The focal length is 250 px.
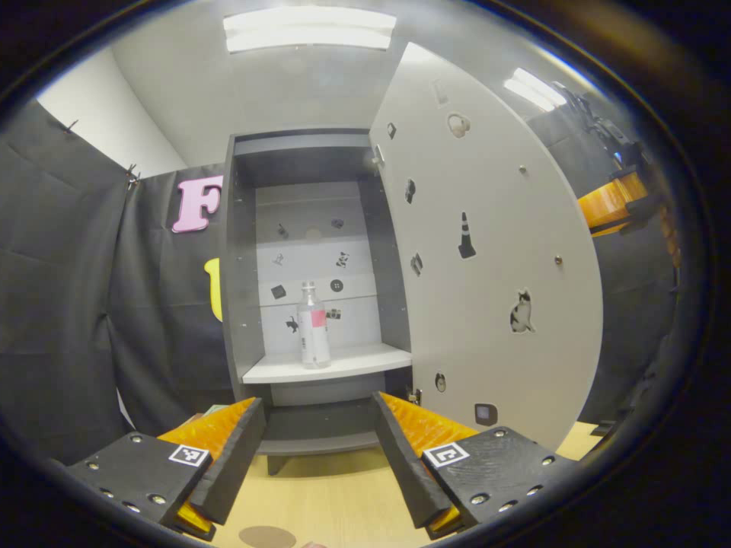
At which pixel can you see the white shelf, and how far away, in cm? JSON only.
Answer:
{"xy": [327, 364], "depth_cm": 49.3}

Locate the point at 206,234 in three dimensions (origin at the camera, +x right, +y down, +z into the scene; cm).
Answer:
(-69.6, -20.6, 90.2)

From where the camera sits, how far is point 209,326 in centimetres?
80.1

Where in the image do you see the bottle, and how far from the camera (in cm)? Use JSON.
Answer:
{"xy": [313, 326], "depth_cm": 49.1}

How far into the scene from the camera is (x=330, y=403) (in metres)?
0.674

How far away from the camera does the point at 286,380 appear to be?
1.419 ft

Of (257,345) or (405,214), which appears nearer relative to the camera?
(405,214)

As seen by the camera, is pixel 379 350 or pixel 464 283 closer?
pixel 464 283

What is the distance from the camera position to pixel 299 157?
1.995 ft

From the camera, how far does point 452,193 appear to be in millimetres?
316

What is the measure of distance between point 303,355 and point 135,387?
0.938m

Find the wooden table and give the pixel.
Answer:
(327, 498)

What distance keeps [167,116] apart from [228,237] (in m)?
2.532

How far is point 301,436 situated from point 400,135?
2.643ft

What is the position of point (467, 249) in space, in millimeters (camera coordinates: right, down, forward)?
(140, -37, 307)

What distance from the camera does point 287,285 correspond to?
2.431 ft

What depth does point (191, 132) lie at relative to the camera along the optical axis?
5.629 feet

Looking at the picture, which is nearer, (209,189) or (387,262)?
(387,262)

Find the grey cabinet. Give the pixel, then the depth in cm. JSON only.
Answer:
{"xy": [239, 259], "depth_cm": 51.7}

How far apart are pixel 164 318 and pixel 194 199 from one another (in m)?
0.675

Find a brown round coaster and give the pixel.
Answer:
(266, 537)

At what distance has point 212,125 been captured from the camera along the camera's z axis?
1.752 meters
